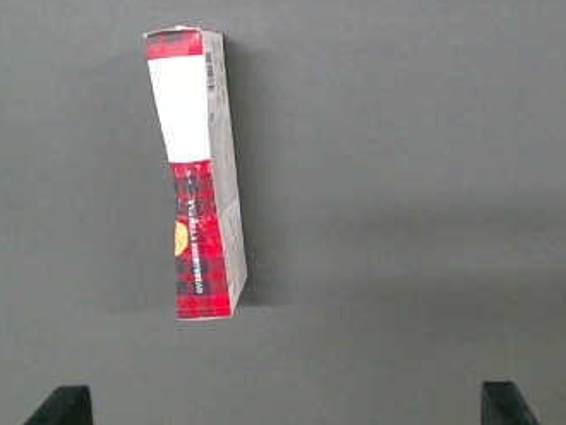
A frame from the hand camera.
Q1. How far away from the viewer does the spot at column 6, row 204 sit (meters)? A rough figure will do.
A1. 0.57 m

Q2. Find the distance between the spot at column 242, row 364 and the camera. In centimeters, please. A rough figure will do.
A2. 59 cm

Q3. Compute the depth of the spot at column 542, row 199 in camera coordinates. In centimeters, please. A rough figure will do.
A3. 54 cm

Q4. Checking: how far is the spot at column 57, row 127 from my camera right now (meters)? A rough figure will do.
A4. 0.55 m

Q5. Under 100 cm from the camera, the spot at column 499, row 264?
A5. Yep

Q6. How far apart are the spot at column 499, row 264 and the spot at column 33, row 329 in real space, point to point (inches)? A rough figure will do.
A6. 16 in

